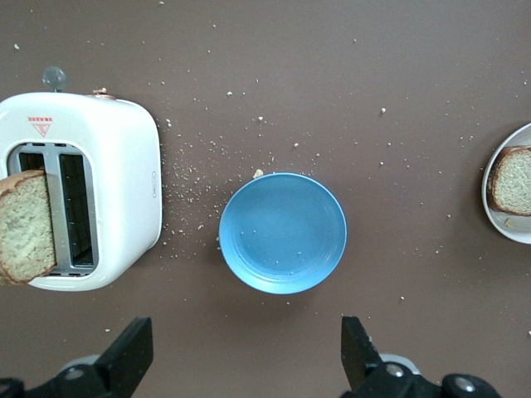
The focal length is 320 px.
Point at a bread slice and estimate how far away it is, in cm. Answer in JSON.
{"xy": [26, 236], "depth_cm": 32.4}
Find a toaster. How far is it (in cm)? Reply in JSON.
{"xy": [94, 143], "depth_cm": 32.9}
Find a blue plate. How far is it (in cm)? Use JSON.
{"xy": [283, 227], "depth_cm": 51.5}
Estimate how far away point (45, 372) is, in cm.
57.8
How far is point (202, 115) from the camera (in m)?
0.479
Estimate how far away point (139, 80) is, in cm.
46.6
